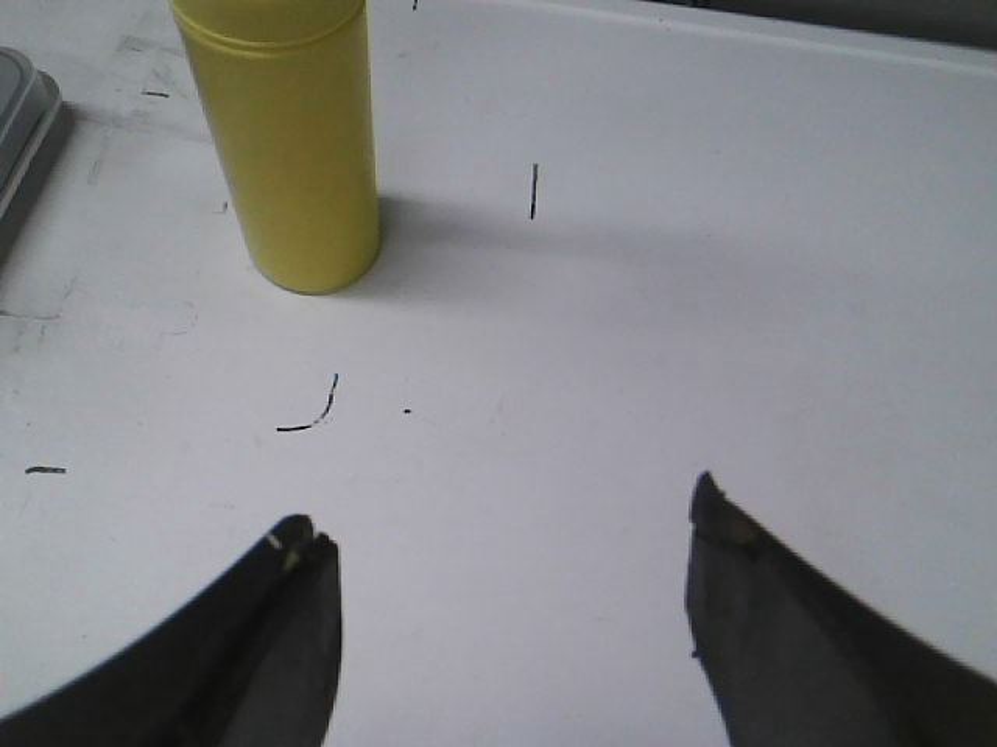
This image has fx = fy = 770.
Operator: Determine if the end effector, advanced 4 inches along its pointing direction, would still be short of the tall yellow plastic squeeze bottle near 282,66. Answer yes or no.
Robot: yes
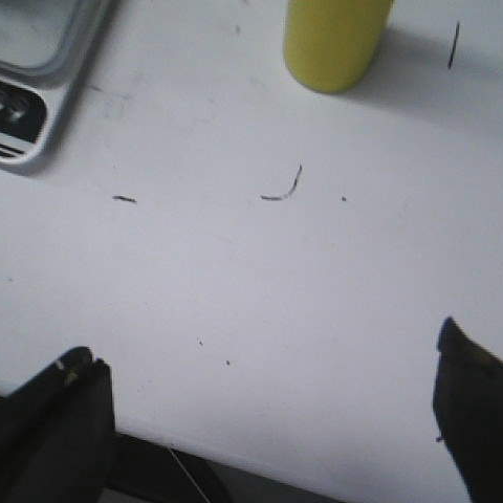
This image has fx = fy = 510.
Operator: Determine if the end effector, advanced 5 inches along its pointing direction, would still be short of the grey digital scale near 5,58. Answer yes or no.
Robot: yes
